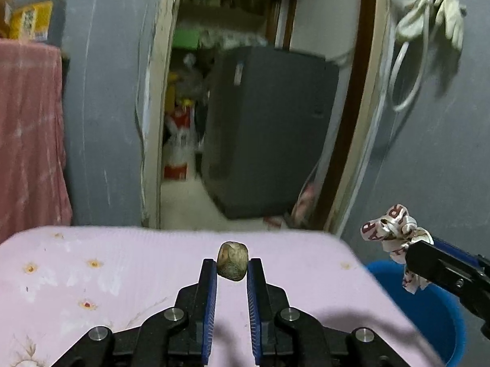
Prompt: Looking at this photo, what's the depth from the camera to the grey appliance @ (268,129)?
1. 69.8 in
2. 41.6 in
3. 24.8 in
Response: 2

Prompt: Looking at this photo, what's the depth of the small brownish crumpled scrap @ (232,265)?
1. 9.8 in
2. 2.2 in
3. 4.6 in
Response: 3

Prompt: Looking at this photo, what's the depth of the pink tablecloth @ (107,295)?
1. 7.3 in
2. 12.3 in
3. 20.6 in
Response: 1

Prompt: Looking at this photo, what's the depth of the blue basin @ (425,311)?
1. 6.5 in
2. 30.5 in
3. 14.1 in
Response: 3

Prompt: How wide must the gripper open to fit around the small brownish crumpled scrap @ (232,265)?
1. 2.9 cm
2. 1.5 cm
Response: 2

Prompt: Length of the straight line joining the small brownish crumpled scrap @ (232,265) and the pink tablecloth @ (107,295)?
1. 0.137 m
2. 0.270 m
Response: 1

